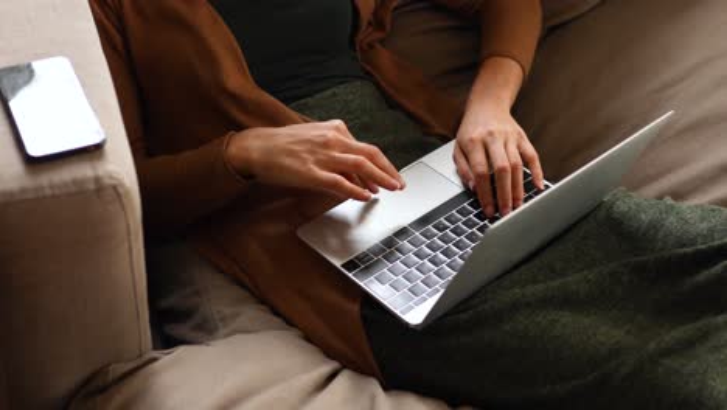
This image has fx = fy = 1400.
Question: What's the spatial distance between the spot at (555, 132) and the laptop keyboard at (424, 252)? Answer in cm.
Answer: about 28.3 centimeters

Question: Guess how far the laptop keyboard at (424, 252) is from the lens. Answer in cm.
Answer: about 129.9 centimeters

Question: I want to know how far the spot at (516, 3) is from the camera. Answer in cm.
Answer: about 152.7 centimeters

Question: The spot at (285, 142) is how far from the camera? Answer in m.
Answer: about 1.296 meters

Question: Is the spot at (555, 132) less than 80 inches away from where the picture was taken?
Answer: yes

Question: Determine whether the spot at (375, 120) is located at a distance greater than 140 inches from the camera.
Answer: no

